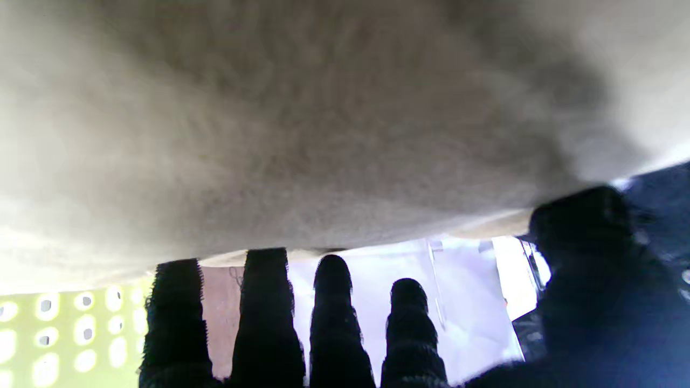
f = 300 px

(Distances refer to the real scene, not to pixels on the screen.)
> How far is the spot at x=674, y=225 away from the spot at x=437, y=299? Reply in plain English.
They're about 28.6 inches apart.
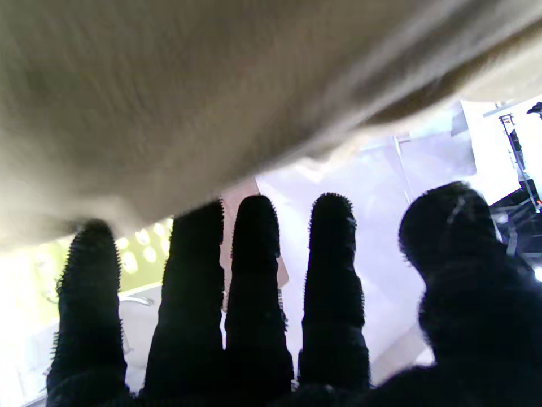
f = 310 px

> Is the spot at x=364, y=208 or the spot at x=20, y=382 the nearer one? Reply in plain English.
The spot at x=20, y=382, by the look of it.
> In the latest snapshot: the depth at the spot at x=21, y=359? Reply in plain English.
15.0 inches from the camera.
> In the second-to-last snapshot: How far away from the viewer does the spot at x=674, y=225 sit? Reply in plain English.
5.9 inches from the camera.
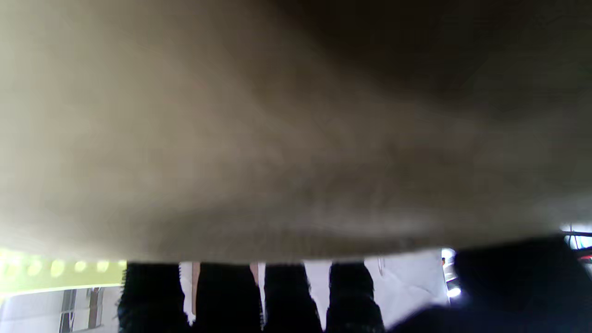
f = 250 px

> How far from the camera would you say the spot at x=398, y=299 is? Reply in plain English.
Roughly 34.0 inches from the viewpoint.
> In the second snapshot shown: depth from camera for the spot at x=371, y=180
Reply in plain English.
It's 31.7 inches away.
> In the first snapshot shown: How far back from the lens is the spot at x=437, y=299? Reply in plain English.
Roughly 32.1 inches from the viewpoint.
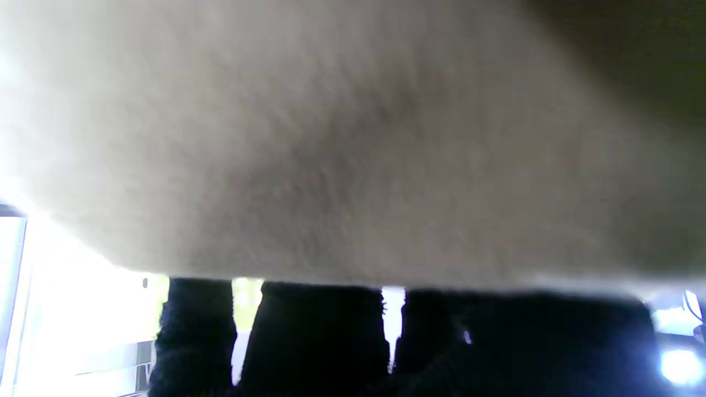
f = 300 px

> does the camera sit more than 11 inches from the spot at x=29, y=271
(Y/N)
Y.
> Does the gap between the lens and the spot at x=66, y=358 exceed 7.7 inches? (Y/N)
Y.
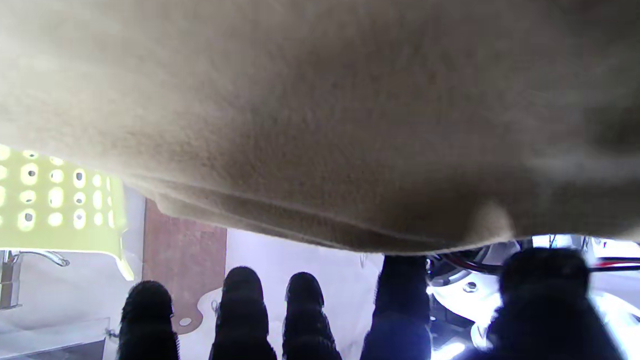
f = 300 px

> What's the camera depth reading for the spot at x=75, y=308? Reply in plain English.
Around 16.7 inches.
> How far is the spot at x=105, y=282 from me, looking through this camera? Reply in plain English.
Roughly 18.0 inches from the viewpoint.
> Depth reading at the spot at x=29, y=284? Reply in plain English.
15.5 inches, roughly.
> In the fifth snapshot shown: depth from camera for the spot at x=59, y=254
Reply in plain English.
The spot at x=59, y=254 sits about 16.6 inches away.
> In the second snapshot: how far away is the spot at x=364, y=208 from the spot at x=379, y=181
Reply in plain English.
Roughly 4.0 inches.
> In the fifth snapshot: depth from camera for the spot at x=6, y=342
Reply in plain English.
Close to 14.4 inches.
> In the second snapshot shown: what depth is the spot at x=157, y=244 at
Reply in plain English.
Around 10.4 inches.
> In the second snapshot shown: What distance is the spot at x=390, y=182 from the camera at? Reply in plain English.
The spot at x=390, y=182 sits about 32.9 inches away.
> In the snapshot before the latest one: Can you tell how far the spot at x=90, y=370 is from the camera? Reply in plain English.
14.8 inches.
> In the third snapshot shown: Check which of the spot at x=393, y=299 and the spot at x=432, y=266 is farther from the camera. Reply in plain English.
The spot at x=432, y=266, it's more distant.
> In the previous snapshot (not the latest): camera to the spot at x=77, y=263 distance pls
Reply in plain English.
The depth is 16.1 inches.
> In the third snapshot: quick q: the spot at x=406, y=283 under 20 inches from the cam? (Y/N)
N.
